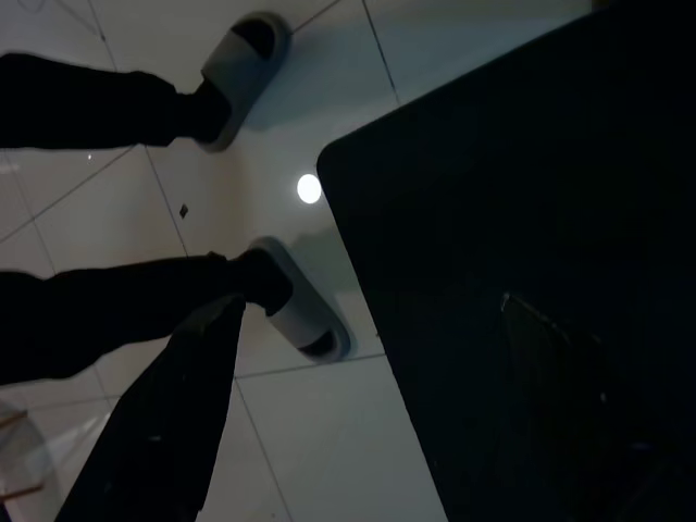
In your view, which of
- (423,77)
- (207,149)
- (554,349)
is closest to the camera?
(554,349)

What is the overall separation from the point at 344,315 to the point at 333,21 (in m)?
0.469

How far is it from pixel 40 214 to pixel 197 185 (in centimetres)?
57.0

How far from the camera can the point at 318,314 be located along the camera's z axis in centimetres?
76.4

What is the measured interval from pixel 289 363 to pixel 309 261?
0.220 meters

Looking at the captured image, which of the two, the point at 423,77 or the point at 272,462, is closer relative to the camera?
the point at 423,77

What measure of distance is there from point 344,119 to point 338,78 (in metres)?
0.064

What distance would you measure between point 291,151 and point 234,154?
0.137m

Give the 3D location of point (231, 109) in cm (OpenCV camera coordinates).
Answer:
(-21.5, -26.7, 76.5)

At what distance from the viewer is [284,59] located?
714 mm

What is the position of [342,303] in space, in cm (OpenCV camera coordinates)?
(-1.9, 7.4, 74.6)

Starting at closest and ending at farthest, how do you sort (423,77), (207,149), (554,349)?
(554,349)
(423,77)
(207,149)

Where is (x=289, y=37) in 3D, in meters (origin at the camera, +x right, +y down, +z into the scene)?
(-0.102, -0.361, 0.702)

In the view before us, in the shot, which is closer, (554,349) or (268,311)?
(554,349)

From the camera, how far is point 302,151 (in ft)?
2.351

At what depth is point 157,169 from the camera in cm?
90.8

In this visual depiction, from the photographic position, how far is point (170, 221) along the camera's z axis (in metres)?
0.922

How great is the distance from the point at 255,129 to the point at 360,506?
73.8 cm

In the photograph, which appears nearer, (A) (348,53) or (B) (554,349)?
(B) (554,349)

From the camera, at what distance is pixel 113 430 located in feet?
0.217

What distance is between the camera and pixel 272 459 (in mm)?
934

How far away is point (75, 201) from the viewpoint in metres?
1.048

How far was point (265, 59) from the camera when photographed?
715mm
